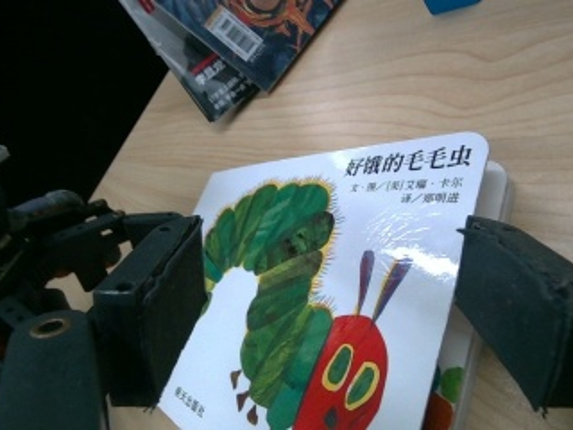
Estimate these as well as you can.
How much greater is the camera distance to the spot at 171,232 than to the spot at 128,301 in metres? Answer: 0.025 metres
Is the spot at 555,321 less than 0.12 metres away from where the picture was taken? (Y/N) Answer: Y
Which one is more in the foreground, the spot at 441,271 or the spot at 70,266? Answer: the spot at 441,271
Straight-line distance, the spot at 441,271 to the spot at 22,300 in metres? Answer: 0.214 metres
